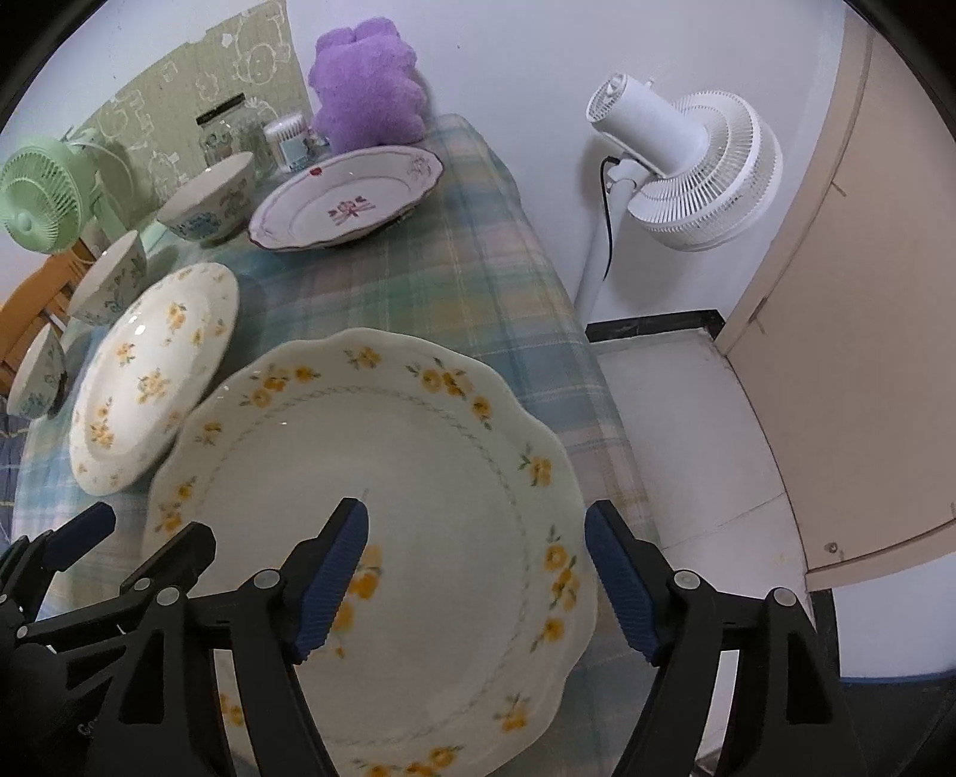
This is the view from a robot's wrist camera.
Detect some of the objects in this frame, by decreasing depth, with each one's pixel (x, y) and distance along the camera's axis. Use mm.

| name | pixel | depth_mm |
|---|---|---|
| white electric fan | [696, 171] | 346 |
| white floral plate | [345, 198] | 297 |
| white floral bowl | [213, 205] | 244 |
| white floral plate | [465, 616] | 137 |

